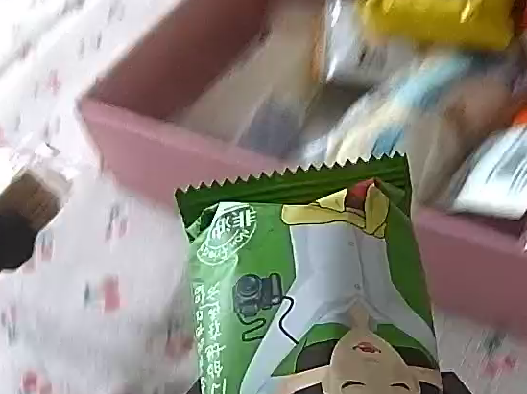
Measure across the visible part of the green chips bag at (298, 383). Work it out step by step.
Actual size ≈ 3.9 cm
Endpoints: (202, 391), (438, 373)
Size in the image = √((438 − 202)² + (391 − 373)²) = 237 px
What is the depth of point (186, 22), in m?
0.293
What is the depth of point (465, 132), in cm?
25.9
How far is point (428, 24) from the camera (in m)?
0.271
